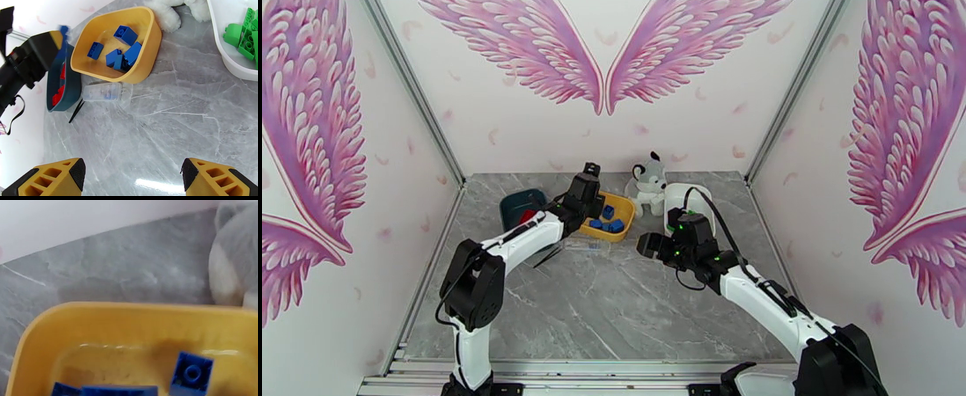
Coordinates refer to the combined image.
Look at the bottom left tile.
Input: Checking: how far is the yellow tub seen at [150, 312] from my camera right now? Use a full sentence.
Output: The yellow tub seen at [150, 312] sits 22.9 centimeters from the camera.
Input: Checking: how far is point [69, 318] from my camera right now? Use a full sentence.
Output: Point [69, 318] sits 24.3 centimeters from the camera.
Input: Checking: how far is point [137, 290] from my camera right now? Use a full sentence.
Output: Point [137, 290] sits 31.7 centimeters from the camera.
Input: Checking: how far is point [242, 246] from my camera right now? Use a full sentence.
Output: Point [242, 246] sits 22.6 centimeters from the camera.
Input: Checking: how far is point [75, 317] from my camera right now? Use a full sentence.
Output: Point [75, 317] sits 24.3 centimeters from the camera.
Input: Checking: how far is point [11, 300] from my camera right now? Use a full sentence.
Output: Point [11, 300] sits 32.5 centimeters from the camera.
